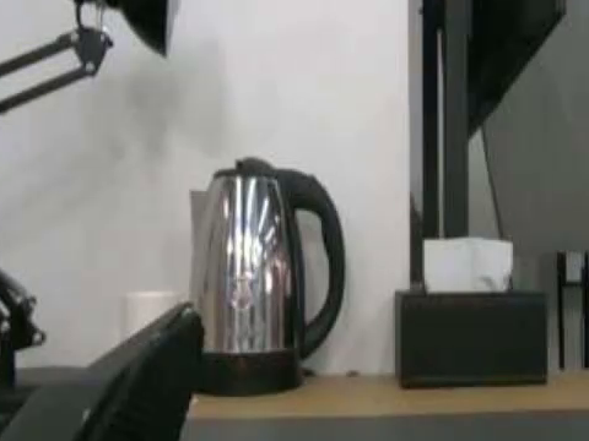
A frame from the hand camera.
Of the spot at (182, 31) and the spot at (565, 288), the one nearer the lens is the spot at (182, 31).
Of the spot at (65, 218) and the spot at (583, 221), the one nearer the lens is the spot at (65, 218).
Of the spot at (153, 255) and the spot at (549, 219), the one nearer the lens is the spot at (153, 255).
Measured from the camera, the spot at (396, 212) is 89.0 cm away.
